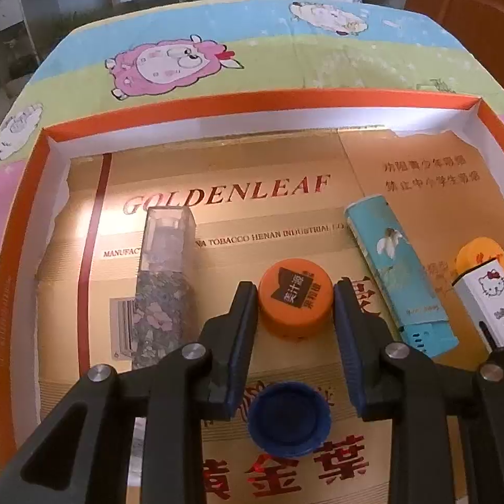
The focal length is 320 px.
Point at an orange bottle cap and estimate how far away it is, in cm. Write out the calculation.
Pixel: (295, 289)
Edge pixels: (295, 258), (295, 338)
Apparent span = 338 - 258 = 80 px
Real span ≈ 3.2 cm
Depth = focal length × real span / apparent span = 320 × 3.2 / 80 = 12.8 cm
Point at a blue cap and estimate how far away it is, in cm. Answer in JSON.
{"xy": [289, 417], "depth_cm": 9.9}
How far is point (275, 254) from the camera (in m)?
0.145
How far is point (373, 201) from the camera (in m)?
0.150
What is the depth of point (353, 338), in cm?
8.5
